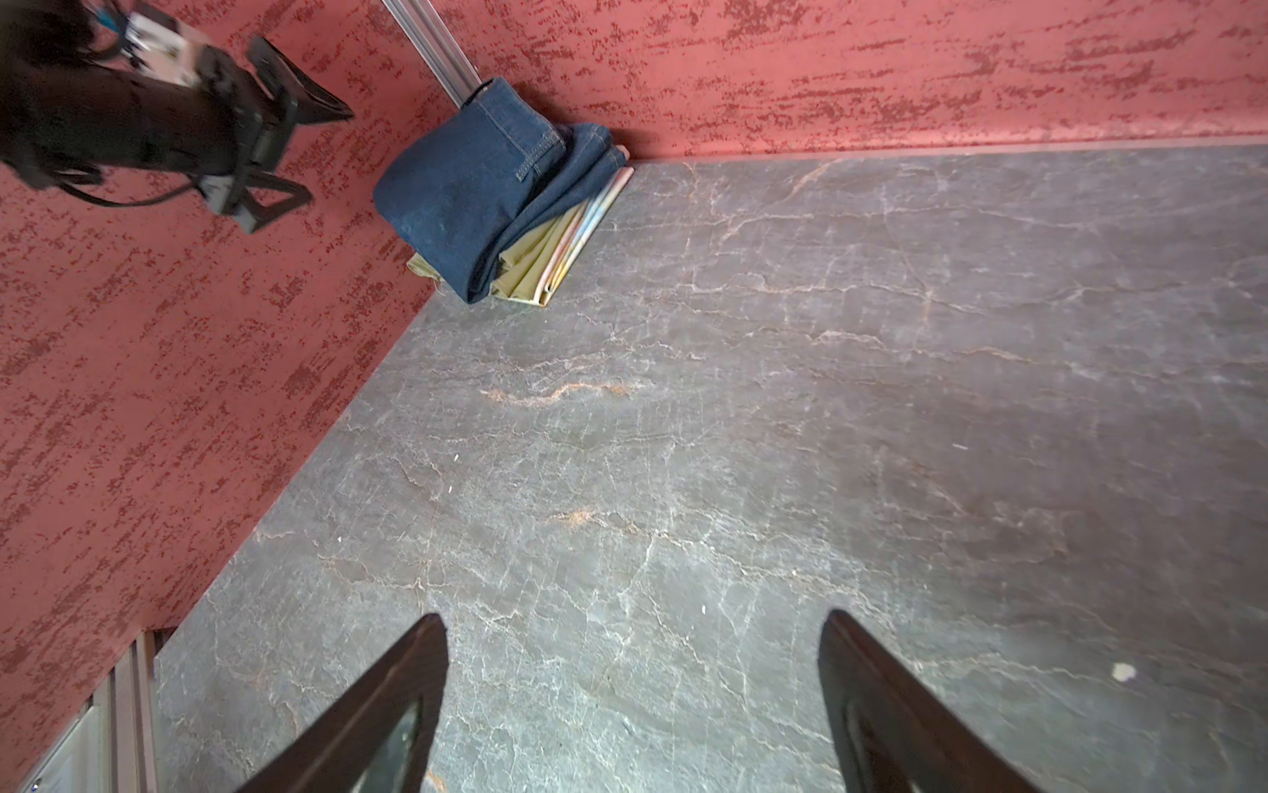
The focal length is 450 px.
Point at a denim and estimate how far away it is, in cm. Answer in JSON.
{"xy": [499, 169], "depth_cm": 50.9}
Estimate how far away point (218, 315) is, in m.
0.491
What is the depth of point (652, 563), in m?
0.280
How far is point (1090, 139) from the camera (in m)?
0.288
